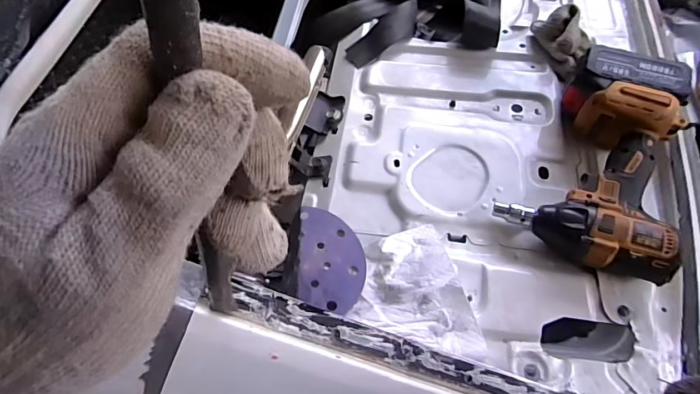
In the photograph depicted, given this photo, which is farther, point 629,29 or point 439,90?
point 629,29

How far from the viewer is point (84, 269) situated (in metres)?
0.109

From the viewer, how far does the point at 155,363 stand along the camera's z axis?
255mm

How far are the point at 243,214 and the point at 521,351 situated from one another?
331 mm

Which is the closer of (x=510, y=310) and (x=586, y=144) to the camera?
(x=510, y=310)

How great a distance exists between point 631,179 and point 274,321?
382 mm

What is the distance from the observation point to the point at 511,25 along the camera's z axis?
63.5 cm

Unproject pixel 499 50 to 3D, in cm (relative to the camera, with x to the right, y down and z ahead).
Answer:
(21.5, -21.0, 60.2)

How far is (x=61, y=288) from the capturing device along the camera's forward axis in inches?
4.24

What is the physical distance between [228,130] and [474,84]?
1.628ft

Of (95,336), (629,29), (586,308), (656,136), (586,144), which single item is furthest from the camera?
(629,29)

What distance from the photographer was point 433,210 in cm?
46.1

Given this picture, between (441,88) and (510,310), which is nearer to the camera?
(510,310)

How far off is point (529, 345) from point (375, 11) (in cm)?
50.4

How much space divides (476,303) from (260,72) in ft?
1.134

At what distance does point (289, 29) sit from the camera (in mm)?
787

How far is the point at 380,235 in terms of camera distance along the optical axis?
456 mm

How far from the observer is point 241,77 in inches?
5.20

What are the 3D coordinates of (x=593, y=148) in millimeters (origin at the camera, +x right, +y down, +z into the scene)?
(289, -58, 499)

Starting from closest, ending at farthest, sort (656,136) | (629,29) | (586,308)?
(586,308)
(656,136)
(629,29)

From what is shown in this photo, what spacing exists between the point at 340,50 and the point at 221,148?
55.0cm

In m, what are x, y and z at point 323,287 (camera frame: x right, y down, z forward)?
(-0.026, 0.089, 0.409)

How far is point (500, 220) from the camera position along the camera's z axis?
443mm
